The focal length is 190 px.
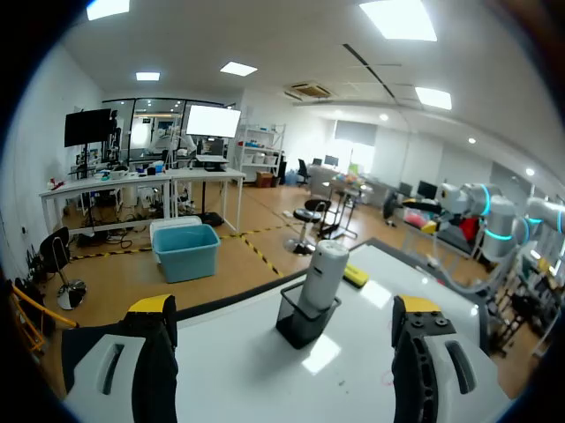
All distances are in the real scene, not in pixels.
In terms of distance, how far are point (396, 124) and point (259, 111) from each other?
143.83 inches

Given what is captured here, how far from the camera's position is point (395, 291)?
0.461 meters

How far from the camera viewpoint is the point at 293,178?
5539 mm

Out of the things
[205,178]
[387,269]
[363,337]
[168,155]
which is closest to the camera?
[363,337]

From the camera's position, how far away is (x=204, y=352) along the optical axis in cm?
22.7

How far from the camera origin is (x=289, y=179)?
5461mm

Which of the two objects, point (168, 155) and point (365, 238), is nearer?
point (168, 155)

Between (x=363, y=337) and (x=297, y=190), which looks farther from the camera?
(x=297, y=190)

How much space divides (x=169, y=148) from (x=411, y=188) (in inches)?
196.26

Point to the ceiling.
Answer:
(291,53)

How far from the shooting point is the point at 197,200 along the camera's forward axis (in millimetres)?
3093

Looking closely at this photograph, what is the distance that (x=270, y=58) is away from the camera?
221.0cm

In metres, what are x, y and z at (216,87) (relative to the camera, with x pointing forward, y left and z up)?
(3.840, 1.876, 3.491)

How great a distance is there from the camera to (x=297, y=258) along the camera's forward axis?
1.990 m

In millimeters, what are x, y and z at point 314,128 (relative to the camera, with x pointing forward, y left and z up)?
(5392, -876, 2849)

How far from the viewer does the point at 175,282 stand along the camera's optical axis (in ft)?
4.151

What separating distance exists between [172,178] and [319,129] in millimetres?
5195

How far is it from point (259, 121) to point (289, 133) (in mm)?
972
